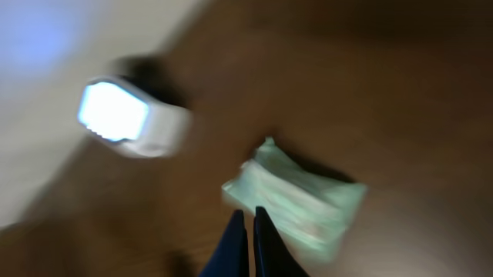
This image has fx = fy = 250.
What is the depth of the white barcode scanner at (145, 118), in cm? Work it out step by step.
Physical size ≈ 14.9 cm
Edges: (89, 81), (180, 141)
Size in the image = √((180 − 89)² + (141 − 81)²) = 109 px
Distance = focal length × physical size ÷ size in the image = 250 × 14.9 ÷ 109 = 34.2 cm
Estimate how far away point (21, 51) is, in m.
0.30
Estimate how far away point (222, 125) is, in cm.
34.4
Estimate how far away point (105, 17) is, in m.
0.31
